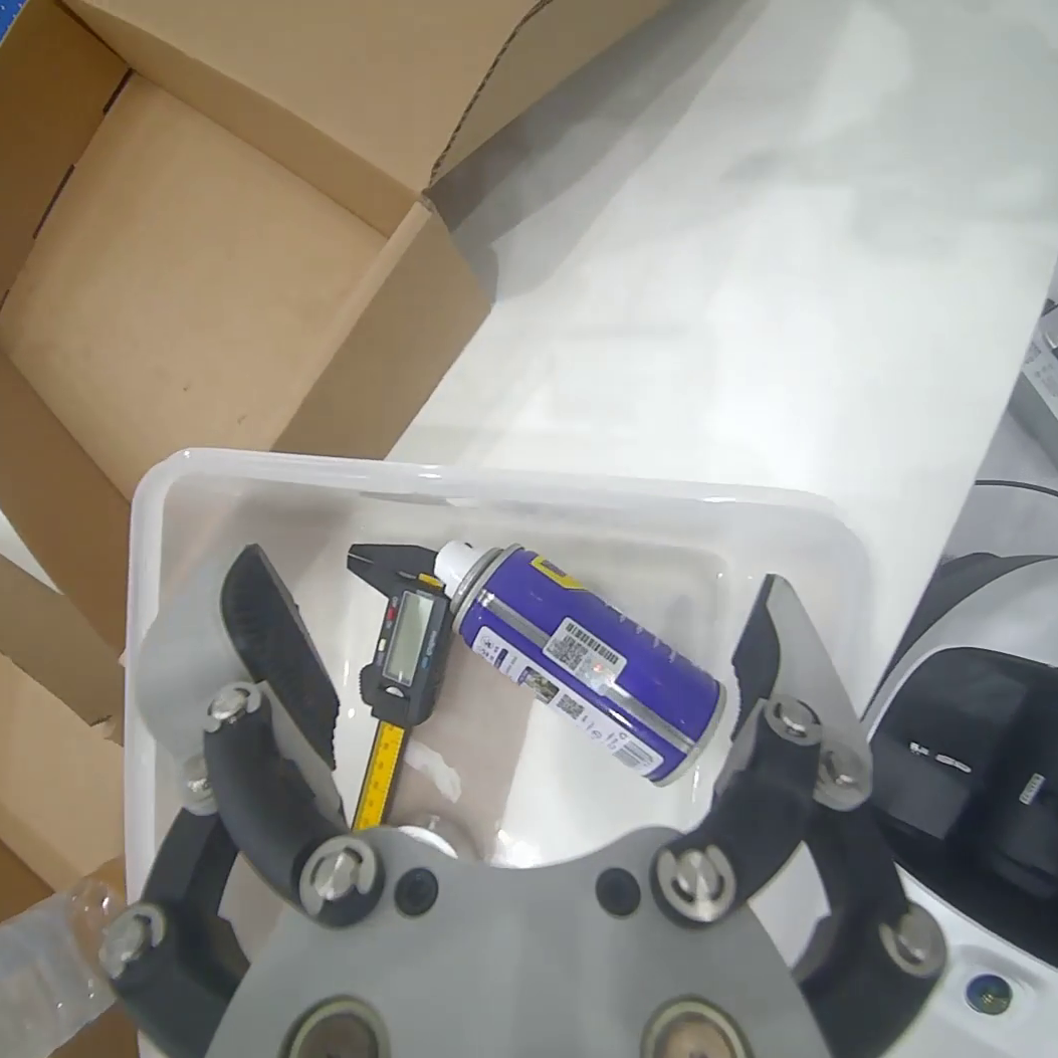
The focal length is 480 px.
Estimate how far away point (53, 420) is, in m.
0.28
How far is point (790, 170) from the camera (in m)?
0.18
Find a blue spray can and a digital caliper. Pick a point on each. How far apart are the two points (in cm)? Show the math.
Blue spray can: pixel (592, 668), depth ≈ 15.7 cm
Digital caliper: pixel (405, 653), depth ≈ 20.4 cm
Difference in the image plane ≈ 7.2 cm
Depth difference = 20.4 − 15.7 = 4.7 cm
Distance = √(difference in the image plane² + depth difference²) = √(7.2² + 4.7²) = 8.6 cm
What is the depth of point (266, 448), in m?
0.17
